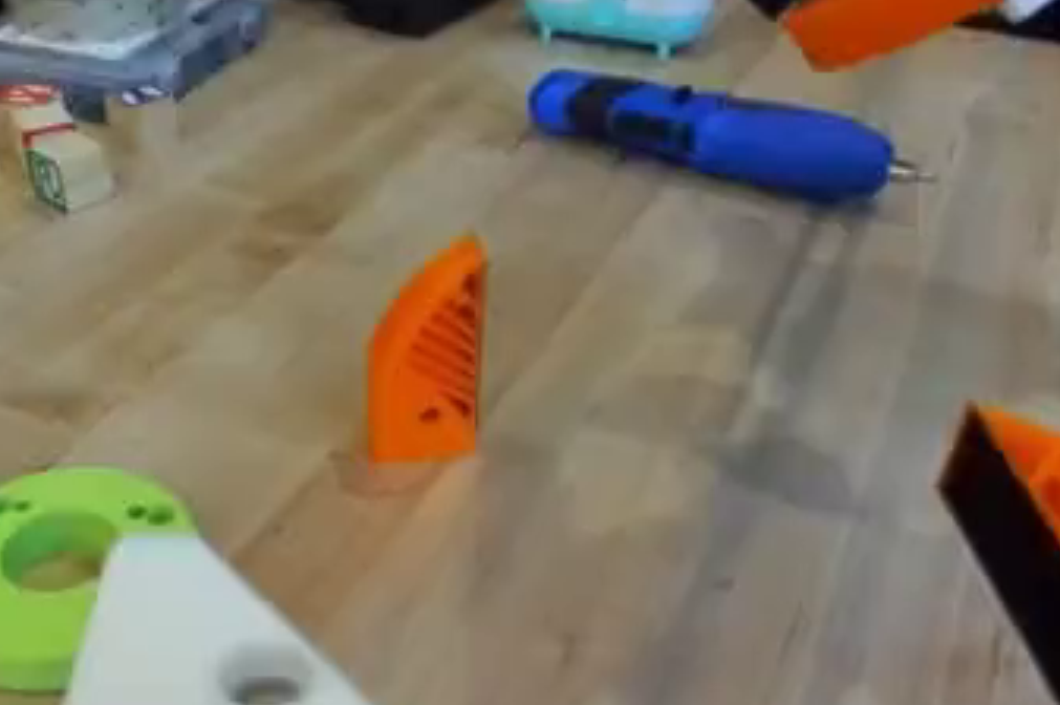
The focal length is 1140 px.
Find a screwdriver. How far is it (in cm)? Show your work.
Pixel: (806, 152)
Edges: (528, 99), (929, 179)
Span in pixels = √((929 - 528)² + (179 - 99)²) = 409 px
Actual span ≈ 23.5 cm
Depth = focal length · actual span / span in pixels = 1140 · 23.5 / 409 = 65.5 cm
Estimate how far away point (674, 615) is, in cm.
38.6
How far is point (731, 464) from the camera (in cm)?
44.9
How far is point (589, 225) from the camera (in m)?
0.60
